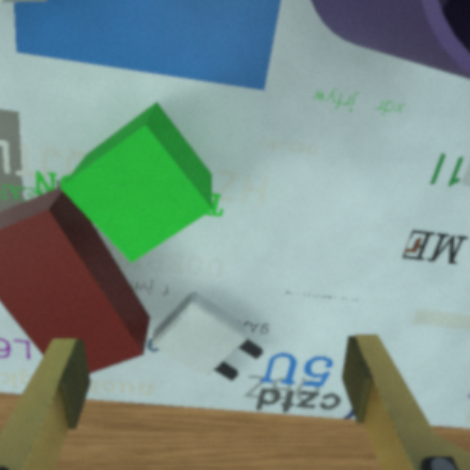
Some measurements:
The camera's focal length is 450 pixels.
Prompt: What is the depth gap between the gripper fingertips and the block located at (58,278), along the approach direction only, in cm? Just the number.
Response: 7.2

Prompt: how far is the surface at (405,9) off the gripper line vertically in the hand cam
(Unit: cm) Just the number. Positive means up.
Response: 9.7

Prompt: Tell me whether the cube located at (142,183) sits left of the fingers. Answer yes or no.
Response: Yes

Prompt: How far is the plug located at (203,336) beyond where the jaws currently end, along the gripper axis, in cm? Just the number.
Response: 9.1

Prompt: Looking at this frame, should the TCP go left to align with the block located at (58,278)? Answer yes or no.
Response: Yes

